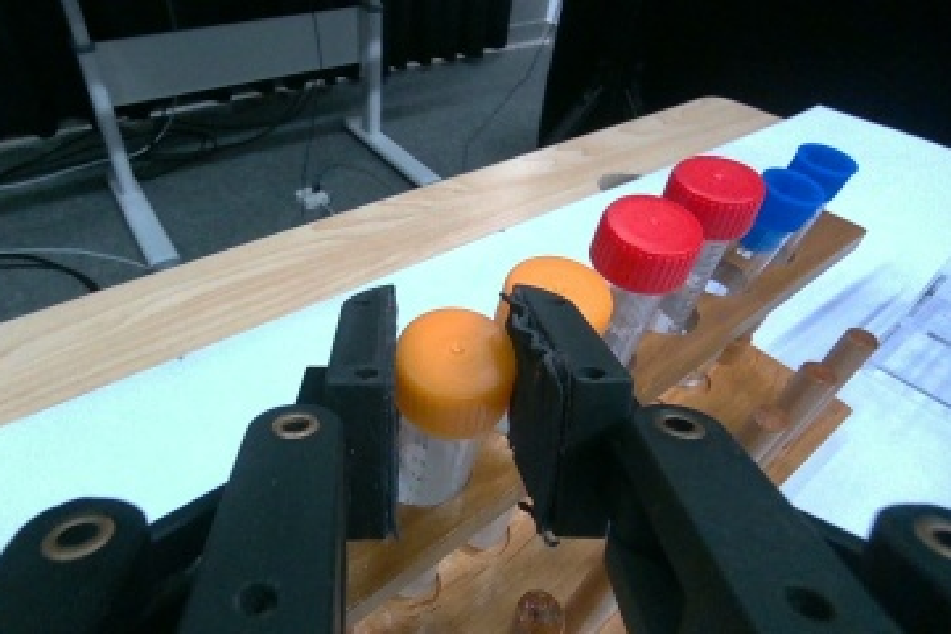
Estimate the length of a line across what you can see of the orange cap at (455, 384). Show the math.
Physical size ≈ 2.1 cm
Edge pixels: (455, 310), (455, 437)
Apparent size = 437 − 310 = 127 px
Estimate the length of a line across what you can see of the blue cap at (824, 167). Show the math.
Physical size ≈ 1.6 cm
Edge pixels: (801, 146), (842, 184)
Apparent size = √((842 − 801)² + (184 − 146)²) = 56 px
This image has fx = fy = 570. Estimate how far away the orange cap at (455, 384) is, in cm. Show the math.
Depth = focal length × physical size / apparent size = 570 × 2.1 / 127 = 9.4 cm
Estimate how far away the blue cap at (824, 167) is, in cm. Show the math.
Depth = focal length × physical size / apparent size = 570 × 1.6 / 56 = 16.3 cm
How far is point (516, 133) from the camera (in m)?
1.89
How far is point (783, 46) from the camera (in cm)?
106.0
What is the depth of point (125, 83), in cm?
138.8
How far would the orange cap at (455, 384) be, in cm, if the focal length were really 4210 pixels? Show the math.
Depth = focal length × physical size / apparent size = 4210 × 2.1 / 127 = 69.6 cm
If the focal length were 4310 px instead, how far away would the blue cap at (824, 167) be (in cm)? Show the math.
Depth = focal length × physical size / apparent size = 4310 × 1.6 / 56 = 123.1 cm
